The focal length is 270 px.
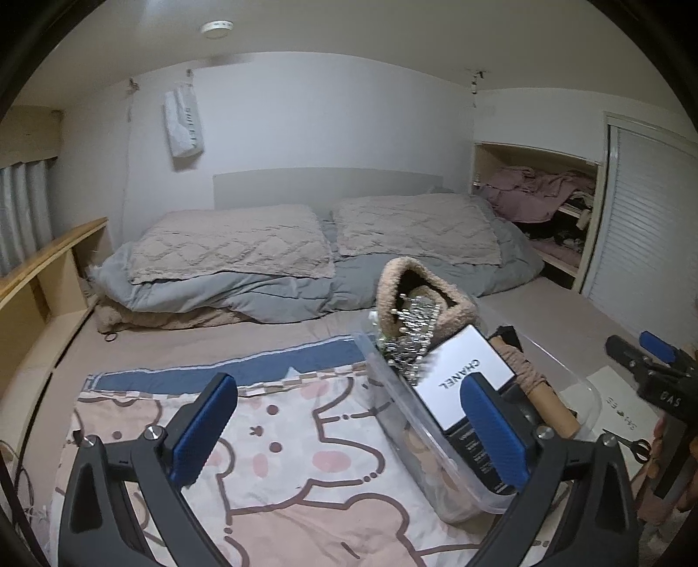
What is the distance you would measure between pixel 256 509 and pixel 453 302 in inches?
18.04

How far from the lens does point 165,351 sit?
61.3 cm

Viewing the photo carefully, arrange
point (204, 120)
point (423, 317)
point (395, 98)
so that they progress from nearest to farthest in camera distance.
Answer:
point (423, 317) → point (204, 120) → point (395, 98)

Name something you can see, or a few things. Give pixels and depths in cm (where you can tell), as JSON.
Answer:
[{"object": "fuzzy beige bag", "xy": [415, 292]}, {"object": "white Chanel box", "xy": [445, 397], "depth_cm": 27.0}, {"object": "patterned blanket", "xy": [284, 471], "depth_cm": 37.0}, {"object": "wooden shelf", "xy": [48, 271]}, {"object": "clear plastic bin", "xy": [393, 415]}, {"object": "silver tiara", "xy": [410, 345], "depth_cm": 29.0}]

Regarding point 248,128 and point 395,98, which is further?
point 395,98

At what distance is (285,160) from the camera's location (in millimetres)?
1025

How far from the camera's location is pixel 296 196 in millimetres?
1107

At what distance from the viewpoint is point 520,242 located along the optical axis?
1.009 meters

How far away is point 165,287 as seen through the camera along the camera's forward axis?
65.6cm

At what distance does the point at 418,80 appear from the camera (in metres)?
0.990

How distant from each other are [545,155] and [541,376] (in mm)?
1258

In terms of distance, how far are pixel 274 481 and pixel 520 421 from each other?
1.374ft

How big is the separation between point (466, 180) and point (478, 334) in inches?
55.61

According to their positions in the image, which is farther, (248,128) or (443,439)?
(248,128)

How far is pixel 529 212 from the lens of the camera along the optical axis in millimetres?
1039

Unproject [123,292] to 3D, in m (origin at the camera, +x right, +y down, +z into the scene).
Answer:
(-0.655, -0.019, 0.588)

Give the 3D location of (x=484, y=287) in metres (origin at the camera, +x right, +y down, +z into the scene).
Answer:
(0.514, -0.045, 0.912)

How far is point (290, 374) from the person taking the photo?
56.3 cm
